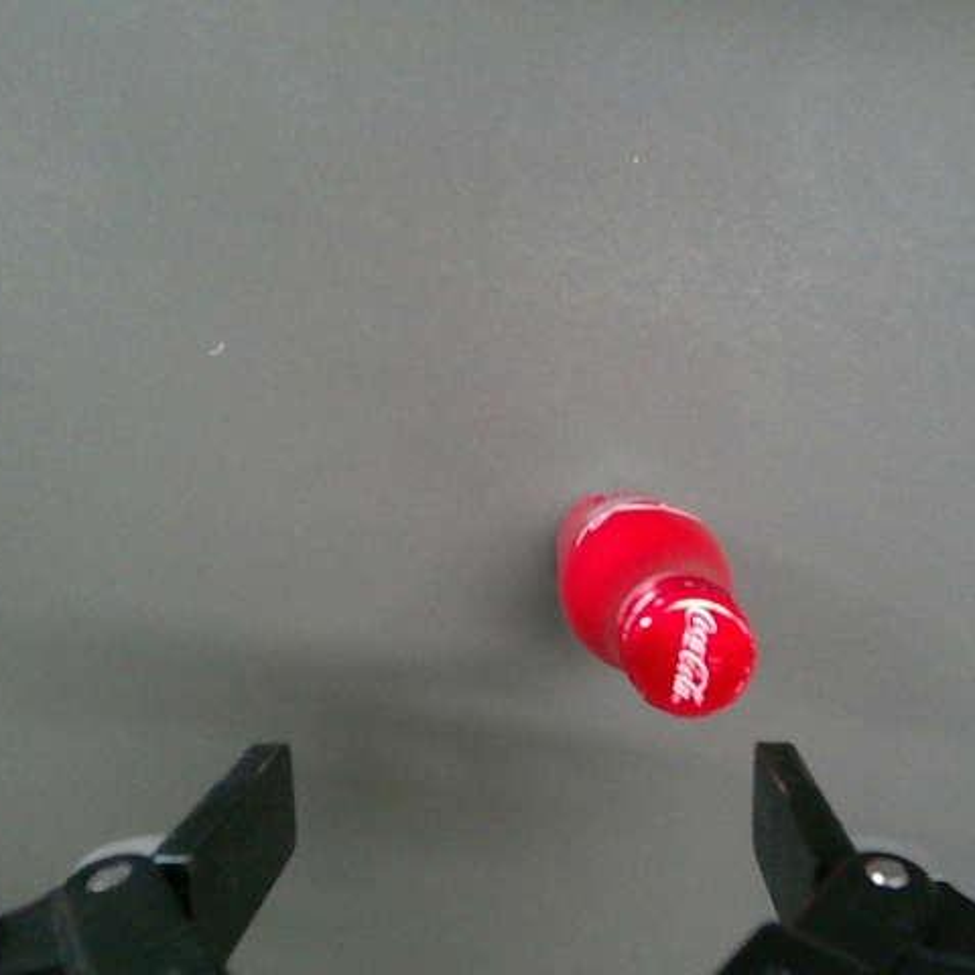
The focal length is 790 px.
The lateral offset of the red cap at (687, 651) from the gripper fingertips is 1.3 inches to the right.
In the camera picture, the jaws need to travel toward the red cap at (687, 651) by going up.
The estimated depth of the red cap at (687, 651) from the camera is 5.7 inches.
